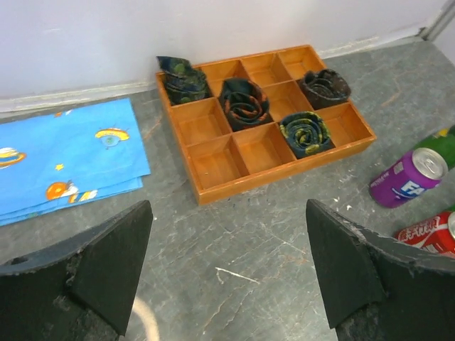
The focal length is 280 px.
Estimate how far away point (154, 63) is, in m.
0.524
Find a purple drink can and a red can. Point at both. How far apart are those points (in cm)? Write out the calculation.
Purple drink can: pixel (421, 170), depth ≈ 40.5 cm
Red can: pixel (431, 234), depth ≈ 38.7 cm
Offset in the image plane ≈ 9.1 cm
Depth offset = 40.5 - 38.7 = 1.8 cm
Straight-line distance = √(offset in the image plane² + depth offset²) = √(9.1² + 1.8²) = 9.3 cm
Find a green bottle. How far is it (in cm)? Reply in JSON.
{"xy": [441, 141], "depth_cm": 44.3}
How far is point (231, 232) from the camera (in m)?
0.442
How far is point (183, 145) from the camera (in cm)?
45.2
